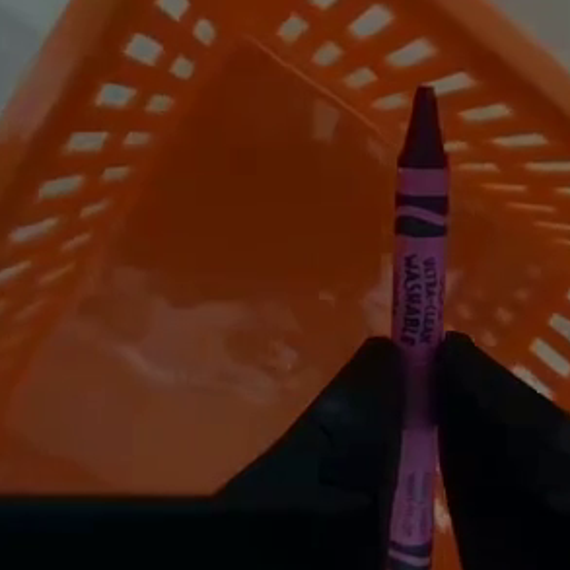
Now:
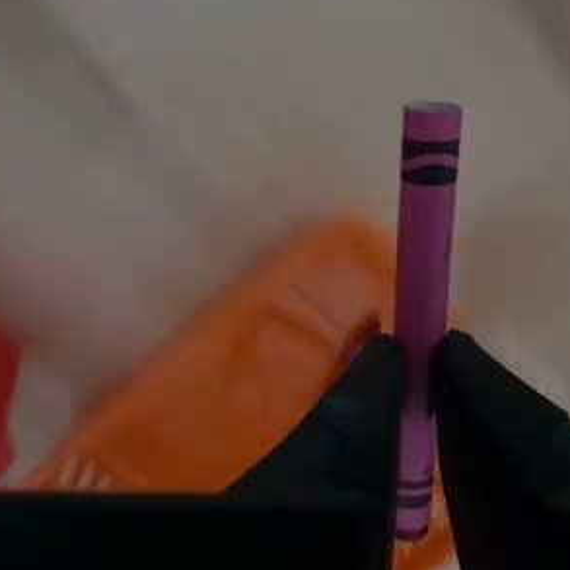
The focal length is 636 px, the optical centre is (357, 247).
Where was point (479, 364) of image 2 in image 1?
on the gripper
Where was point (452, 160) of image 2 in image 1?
moved
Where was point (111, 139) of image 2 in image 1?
out of view
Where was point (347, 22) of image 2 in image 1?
out of view
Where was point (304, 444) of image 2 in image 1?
on the gripper
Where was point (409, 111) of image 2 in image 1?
moved
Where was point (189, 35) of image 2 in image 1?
out of view
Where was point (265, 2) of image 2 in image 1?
out of view
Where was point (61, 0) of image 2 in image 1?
out of view
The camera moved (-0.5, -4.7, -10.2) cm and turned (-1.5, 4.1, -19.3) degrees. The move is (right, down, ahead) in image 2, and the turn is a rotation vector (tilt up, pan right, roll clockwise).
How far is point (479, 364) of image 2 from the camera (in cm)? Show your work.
Match in image 1: it moves with the camera, so can't triangulate
Estimated depth ≈ 8.9 cm
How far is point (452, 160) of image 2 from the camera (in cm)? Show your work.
Match in image 1: it moved, so can't triangulate
Estimated depth ≈ 8.5 cm
